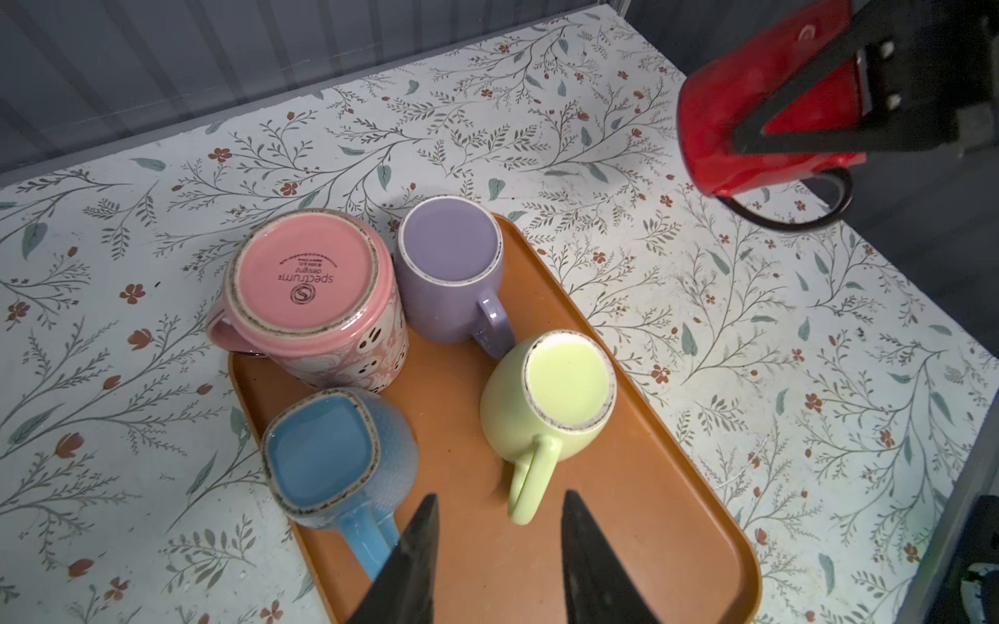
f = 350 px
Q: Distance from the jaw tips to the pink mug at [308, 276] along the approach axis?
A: Still 119 millimeters.
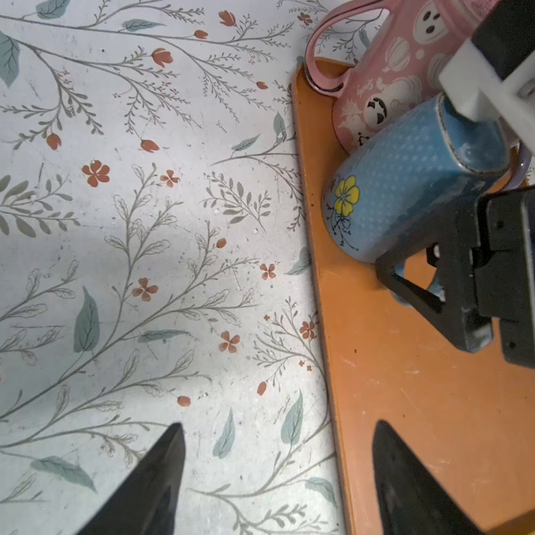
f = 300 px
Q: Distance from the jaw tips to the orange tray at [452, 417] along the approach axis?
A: Still 100 millimeters.
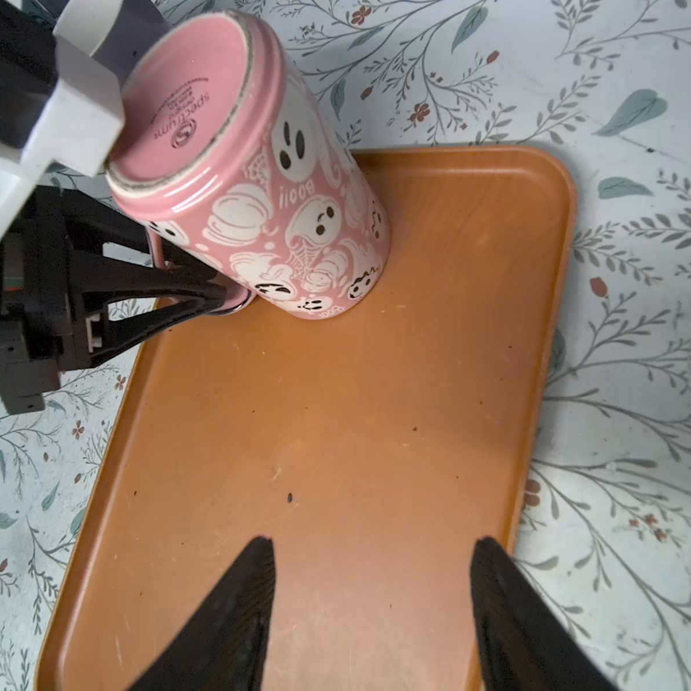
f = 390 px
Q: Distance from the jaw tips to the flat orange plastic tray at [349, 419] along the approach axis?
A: Still 112 millimeters.
